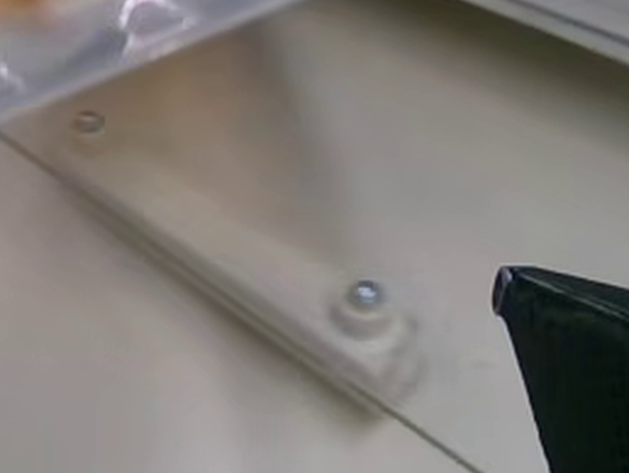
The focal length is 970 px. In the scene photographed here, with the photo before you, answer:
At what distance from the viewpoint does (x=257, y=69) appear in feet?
1.031

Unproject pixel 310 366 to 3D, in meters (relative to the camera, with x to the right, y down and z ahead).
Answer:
(-0.002, 0.033, 0.251)

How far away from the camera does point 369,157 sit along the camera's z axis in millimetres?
293

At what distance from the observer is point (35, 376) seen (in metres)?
0.257

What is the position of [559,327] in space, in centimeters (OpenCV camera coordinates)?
(2.2, 0.9, 9.6)

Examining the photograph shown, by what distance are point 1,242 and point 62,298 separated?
0.032 m

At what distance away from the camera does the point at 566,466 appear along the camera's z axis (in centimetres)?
9.4

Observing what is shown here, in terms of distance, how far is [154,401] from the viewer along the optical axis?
0.249m

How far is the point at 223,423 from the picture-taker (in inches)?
9.62

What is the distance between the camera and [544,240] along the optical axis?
0.271 meters

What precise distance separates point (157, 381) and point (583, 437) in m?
0.175

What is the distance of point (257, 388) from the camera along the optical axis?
249 millimetres

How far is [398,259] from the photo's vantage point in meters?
0.270

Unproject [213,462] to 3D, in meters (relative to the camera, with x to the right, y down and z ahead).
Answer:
(-0.025, 0.056, 0.238)
